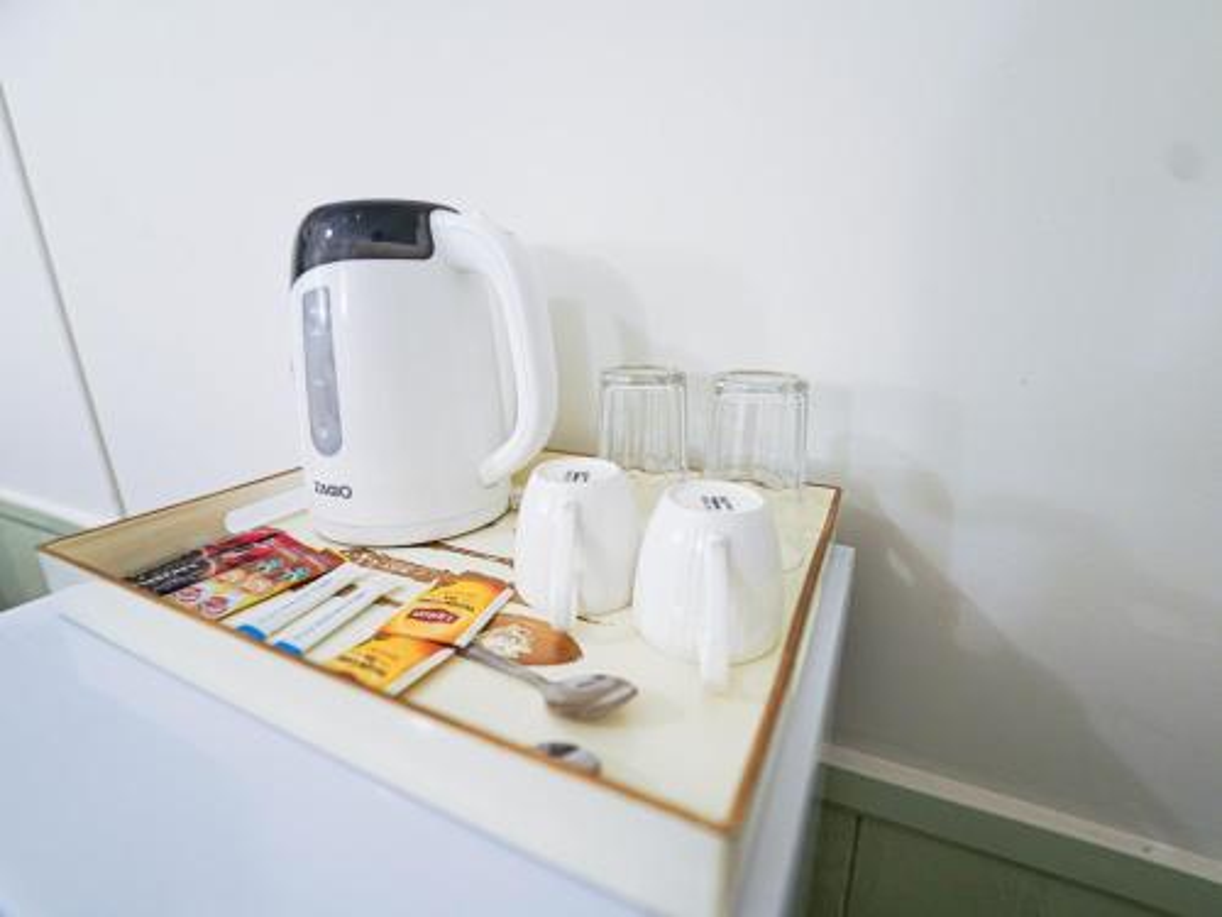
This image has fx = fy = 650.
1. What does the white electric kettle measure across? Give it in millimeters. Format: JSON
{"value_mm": 213}
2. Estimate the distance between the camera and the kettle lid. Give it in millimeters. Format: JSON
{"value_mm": 388}
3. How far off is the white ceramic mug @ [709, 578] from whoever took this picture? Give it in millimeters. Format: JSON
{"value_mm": 277}
